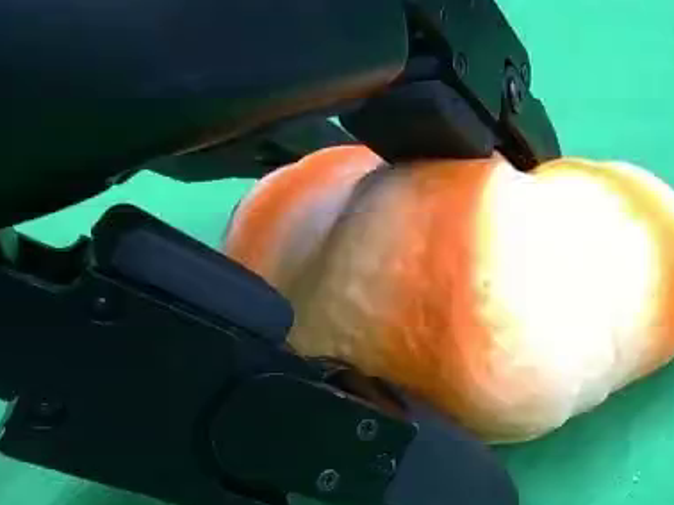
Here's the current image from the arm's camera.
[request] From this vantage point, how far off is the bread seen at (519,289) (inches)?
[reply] 4.6
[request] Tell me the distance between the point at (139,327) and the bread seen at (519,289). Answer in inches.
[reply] 2.5
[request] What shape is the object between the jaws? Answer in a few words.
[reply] Rounded, bulging and elongated
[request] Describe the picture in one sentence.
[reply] A black robotic gripper has its jaws around a rounded, orange-brown and cream object that looks like a bread roll, over a green surface.
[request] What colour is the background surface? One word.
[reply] Green
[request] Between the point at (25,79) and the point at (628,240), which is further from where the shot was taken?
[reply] point at (628,240)
